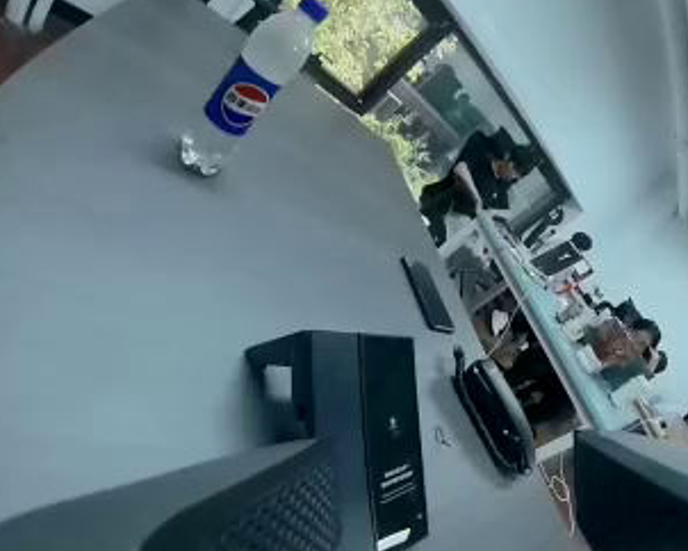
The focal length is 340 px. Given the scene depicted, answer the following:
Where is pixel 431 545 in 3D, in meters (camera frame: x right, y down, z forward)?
(0.075, 0.293, 0.307)

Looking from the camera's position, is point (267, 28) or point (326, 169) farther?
point (326, 169)

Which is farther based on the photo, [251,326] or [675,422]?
[675,422]

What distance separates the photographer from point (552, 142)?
8.410ft

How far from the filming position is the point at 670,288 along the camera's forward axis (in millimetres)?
2616

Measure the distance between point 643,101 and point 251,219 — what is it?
3.610 meters

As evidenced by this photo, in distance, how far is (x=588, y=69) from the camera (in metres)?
1.997

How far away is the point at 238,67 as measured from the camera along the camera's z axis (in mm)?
365

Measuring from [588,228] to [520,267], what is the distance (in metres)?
2.963

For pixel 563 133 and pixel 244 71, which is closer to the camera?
pixel 244 71

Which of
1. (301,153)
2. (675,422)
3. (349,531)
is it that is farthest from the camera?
(675,422)

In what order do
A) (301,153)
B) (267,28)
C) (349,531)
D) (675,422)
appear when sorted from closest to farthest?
(349,531), (267,28), (301,153), (675,422)

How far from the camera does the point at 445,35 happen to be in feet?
6.402

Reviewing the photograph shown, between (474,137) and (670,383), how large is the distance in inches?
124.28

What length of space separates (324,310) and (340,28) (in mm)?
2162

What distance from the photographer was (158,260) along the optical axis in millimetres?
335

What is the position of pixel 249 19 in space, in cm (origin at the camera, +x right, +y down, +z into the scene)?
(-50.9, -117.0, 145.2)

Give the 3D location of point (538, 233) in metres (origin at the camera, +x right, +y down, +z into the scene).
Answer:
(1.740, -0.401, 2.759)

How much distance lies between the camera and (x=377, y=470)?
274mm

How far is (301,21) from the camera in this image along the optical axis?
1.114 ft

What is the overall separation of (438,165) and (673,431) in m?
3.191

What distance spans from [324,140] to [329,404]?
26.40 inches

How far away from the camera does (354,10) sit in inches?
72.64
